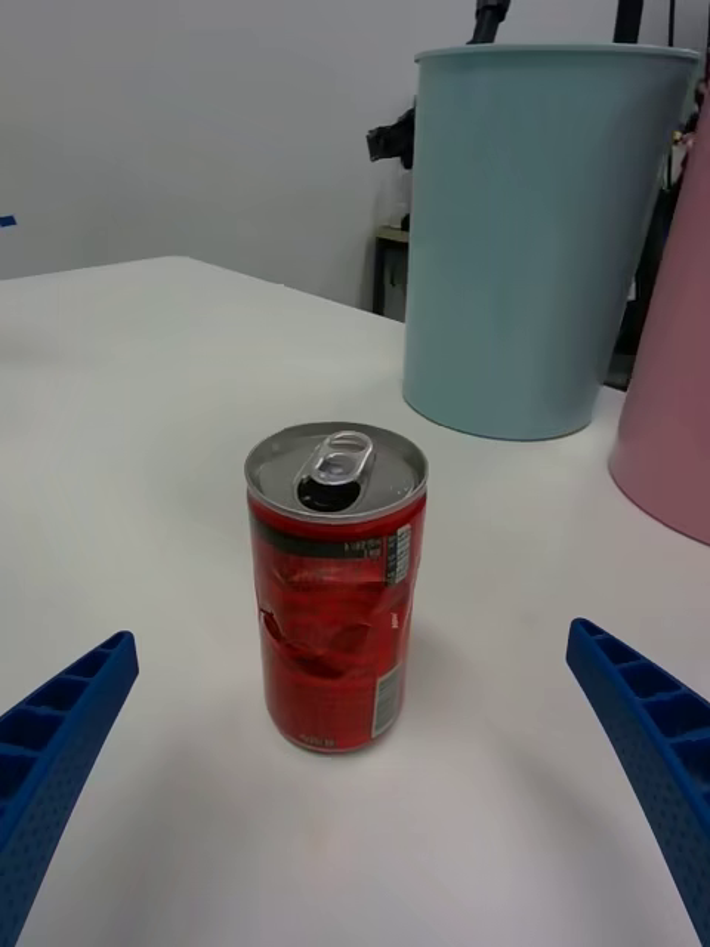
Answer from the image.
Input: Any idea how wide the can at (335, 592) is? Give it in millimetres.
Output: Approximately 47 millimetres
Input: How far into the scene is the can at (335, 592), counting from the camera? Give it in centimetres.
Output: Approximately 15.9 centimetres
